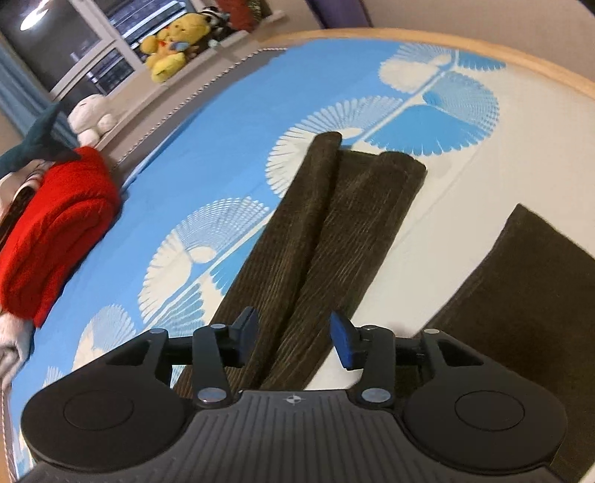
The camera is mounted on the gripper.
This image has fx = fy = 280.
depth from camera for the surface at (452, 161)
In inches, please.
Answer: around 11.3 inches
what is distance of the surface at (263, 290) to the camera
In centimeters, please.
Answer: around 29.9 centimeters
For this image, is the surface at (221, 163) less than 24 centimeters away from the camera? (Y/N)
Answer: N
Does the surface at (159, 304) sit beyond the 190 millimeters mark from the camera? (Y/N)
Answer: Y
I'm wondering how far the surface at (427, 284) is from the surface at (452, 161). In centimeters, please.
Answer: around 16.2 centimeters
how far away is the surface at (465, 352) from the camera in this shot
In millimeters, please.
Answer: around 74 millimeters
